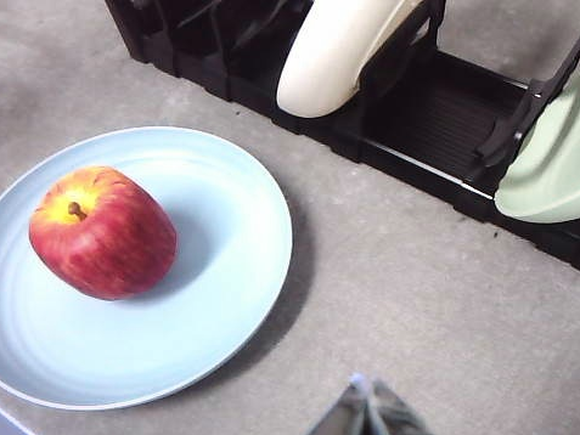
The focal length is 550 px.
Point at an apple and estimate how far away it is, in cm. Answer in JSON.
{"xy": [103, 232], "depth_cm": 28.8}
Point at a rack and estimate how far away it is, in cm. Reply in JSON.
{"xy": [441, 122], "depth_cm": 40.8}
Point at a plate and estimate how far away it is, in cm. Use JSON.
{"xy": [213, 280], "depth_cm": 34.4}
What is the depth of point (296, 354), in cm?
32.6
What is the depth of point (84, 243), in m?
0.286
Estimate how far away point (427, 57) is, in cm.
41.7
